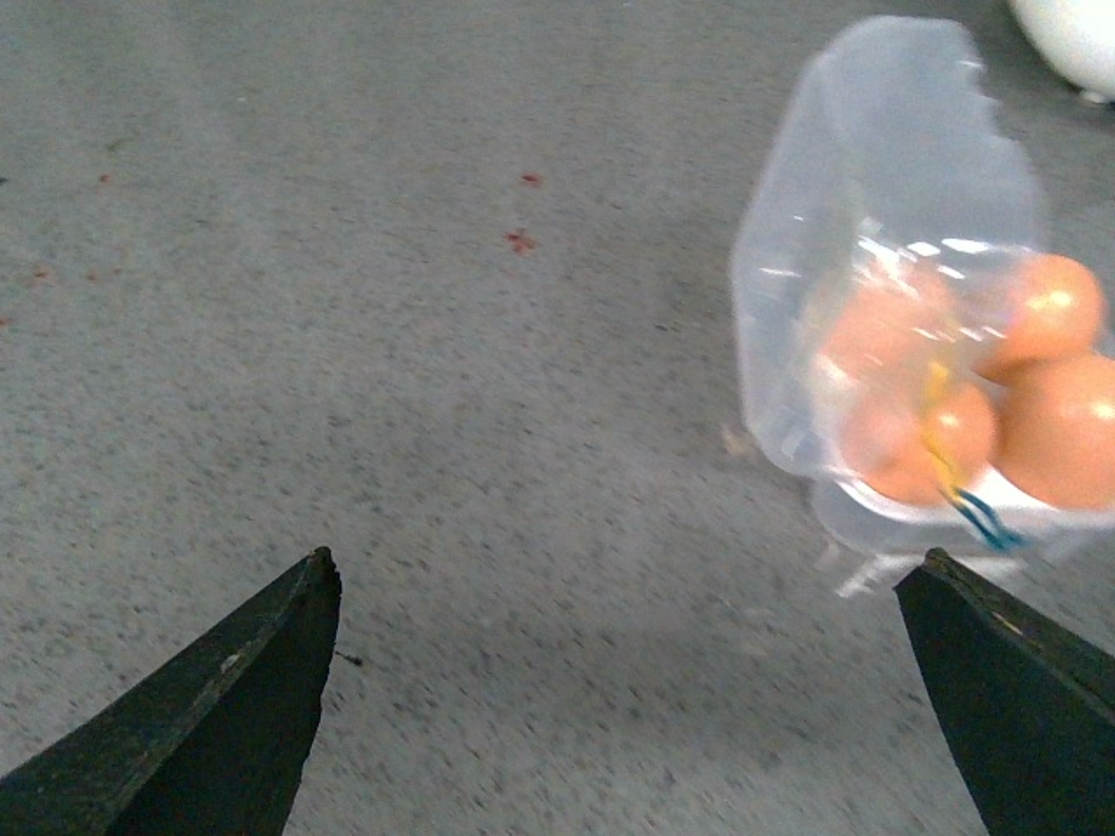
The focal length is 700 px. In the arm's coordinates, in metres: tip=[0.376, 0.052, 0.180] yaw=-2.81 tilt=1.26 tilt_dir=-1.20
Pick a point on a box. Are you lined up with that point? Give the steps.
Box: at (903, 512)
Where the gripper would land, going straight down: (632, 802)
Error right in the picture ≈ 0.087 m
Error up in the picture ≈ 0.068 m
Picture right, in the arm's axes = (cos(yaw), sin(yaw)) = (cos(-2.81), sin(-2.81)) = (-0.946, -0.326)
Picture up, in the arm's axes = (-sin(yaw), cos(yaw)) = (0.326, -0.946)
Move = error right × picture right + error up × picture up = 0.087 × (-0.946, -0.326) + 0.068 × (0.326, -0.946) = (-0.060, -0.093) m
Target = tip + move = (0.376, 0.052) + (-0.060, -0.093) = (0.316, -0.041) m
Length of the move = √((-0.060)² + (-0.093)²) = 0.111 m
Lined up (within 0.02 m)? 0.111 ≥ 0.02, so no
